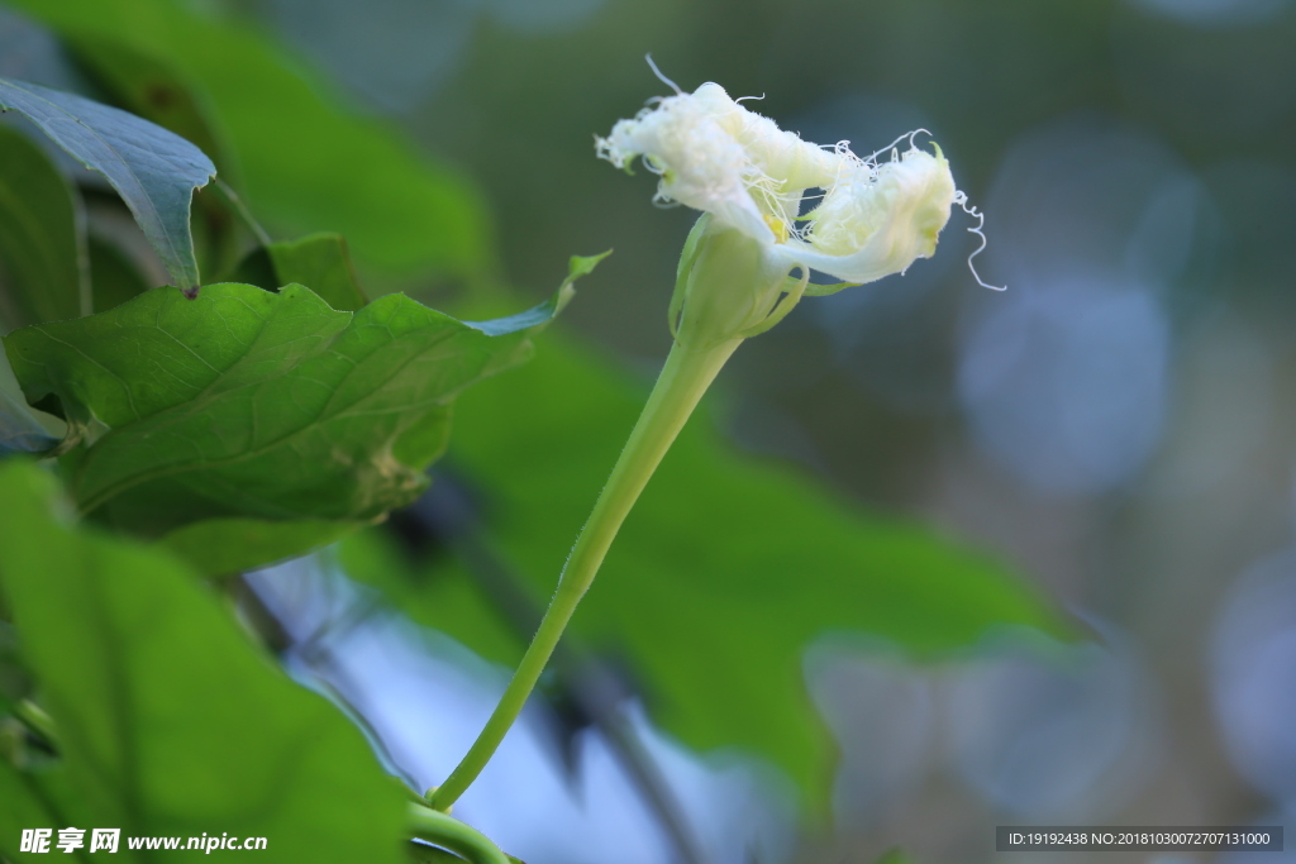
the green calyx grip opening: 1.5 cm
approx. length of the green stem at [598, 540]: 5.8 cm
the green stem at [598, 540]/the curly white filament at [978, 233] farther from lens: the curly white filament
